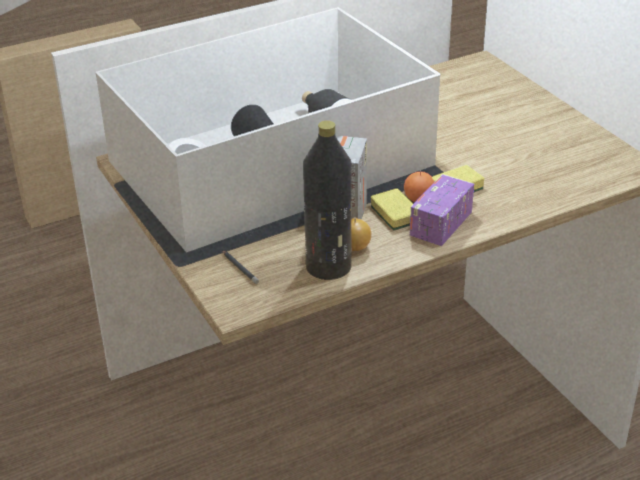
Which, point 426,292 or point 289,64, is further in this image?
point 426,292

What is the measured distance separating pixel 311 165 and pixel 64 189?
191.3cm

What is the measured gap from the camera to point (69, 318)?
10.704ft

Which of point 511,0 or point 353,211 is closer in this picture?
point 353,211

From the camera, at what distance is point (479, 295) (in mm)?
3218

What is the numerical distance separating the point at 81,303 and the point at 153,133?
1.390m

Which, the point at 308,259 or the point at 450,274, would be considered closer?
the point at 308,259

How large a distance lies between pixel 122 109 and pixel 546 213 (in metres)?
0.887

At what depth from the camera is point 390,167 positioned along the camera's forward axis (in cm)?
229.0

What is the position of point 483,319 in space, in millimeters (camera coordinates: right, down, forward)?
(490, 238, 3229)

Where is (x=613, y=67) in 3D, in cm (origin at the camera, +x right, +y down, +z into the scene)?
(65.0, -38.2, 238.7)

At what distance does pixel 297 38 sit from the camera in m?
2.486

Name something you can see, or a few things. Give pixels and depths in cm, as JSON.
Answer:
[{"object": "pen", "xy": [241, 267], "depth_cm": 205.5}, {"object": "box", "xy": [441, 210], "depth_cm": 209.3}]

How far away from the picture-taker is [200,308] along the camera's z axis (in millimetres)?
1998

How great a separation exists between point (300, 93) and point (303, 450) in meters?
0.931

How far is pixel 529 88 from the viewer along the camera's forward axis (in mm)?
2636

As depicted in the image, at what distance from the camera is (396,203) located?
2.192 meters

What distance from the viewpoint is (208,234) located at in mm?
2119
